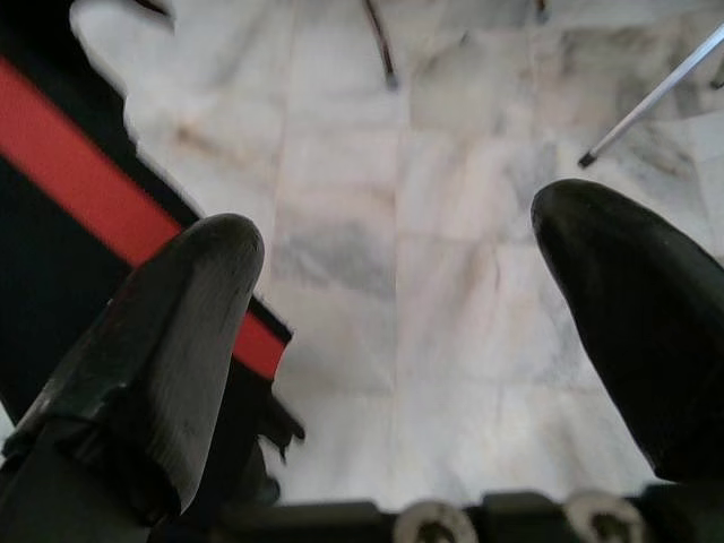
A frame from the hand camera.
Which sits in front relative to the camera, the spot at (337, 295) or the spot at (127, 227)? -> The spot at (127, 227)
hey which is further back, the spot at (410, 413) or the spot at (641, 304) -> The spot at (410, 413)
Range to the spot at (578, 153)? -> 100.8 cm
Is the spot at (646, 223) at a shallower depth than the spot at (525, 126)? -> Yep
The spot at (525, 126) from the spot at (337, 295), distance? -> 58.2 cm
